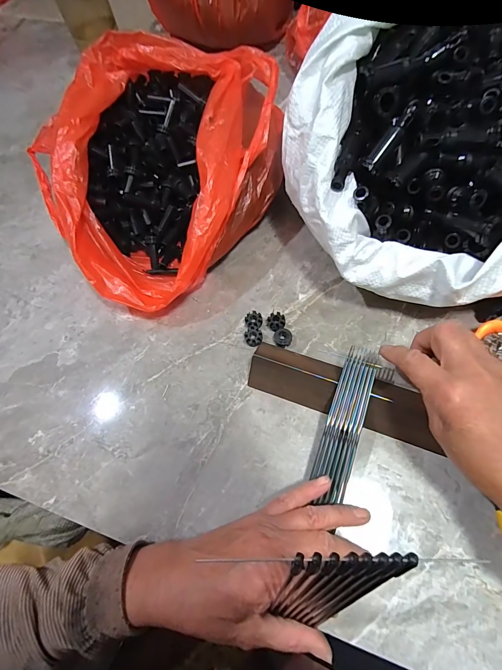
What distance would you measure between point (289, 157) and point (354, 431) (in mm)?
267

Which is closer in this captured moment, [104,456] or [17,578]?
[17,578]

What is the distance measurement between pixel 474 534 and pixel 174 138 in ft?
1.586

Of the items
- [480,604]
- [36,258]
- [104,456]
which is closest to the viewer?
[480,604]

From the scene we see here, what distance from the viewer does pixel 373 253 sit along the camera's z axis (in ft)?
1.065

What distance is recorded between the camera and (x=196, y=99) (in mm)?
418

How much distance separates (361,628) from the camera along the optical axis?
271 mm

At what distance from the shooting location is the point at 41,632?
250 millimetres

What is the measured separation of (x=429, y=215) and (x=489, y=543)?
0.952ft

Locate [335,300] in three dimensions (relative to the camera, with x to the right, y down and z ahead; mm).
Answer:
(94, -39, 386)

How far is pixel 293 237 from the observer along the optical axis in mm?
427

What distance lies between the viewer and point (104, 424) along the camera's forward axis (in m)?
0.353

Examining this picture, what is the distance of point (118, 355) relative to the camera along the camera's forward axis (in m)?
0.382

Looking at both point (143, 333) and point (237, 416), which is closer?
point (237, 416)

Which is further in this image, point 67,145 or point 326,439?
point 67,145

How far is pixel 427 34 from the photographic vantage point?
0.333 metres

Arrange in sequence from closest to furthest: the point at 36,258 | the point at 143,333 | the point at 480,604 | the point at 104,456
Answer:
the point at 480,604 < the point at 104,456 < the point at 143,333 < the point at 36,258

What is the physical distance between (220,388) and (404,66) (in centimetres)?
34.7

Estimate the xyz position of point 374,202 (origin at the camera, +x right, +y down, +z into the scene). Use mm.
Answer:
(112, -120, 314)

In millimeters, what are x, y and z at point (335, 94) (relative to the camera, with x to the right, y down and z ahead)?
(72, -206, 296)

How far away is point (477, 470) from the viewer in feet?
0.779

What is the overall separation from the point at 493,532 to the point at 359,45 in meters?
0.432

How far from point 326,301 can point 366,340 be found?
6.2 centimetres
